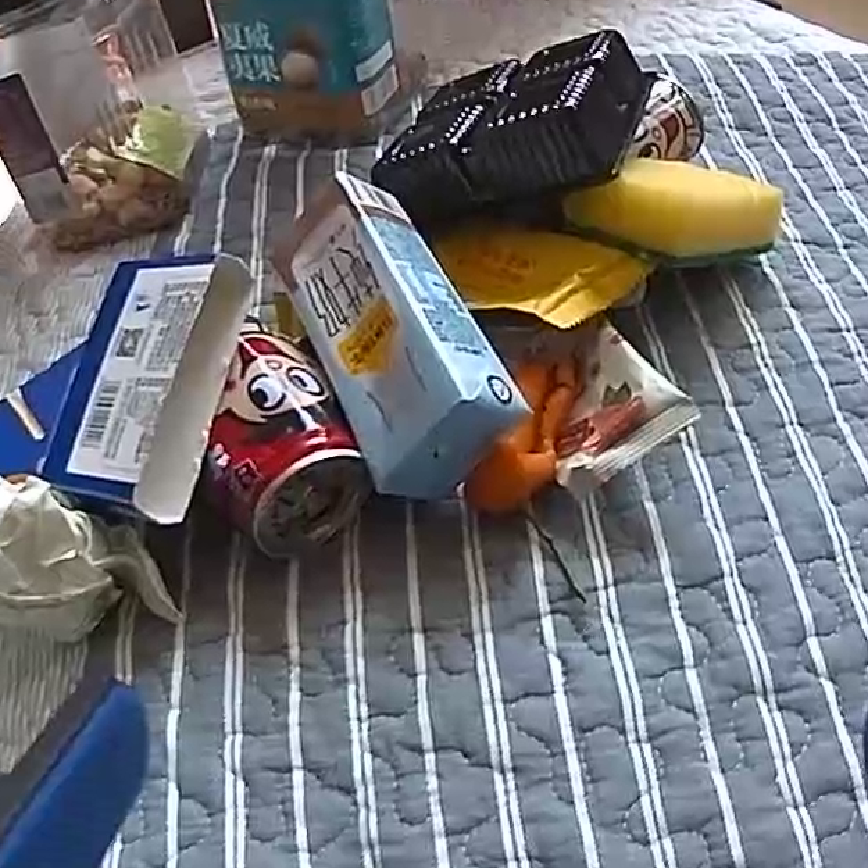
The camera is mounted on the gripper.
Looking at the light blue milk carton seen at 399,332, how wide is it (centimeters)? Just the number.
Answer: 5.3
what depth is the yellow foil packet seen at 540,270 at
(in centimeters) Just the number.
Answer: 33.0
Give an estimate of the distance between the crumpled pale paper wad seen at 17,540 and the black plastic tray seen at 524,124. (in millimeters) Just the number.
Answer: 241
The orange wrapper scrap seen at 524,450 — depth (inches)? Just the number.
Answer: 11.9
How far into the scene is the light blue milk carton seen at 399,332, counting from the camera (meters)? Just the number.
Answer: 0.279
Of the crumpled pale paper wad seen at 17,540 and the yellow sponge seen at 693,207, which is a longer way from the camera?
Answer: yellow sponge
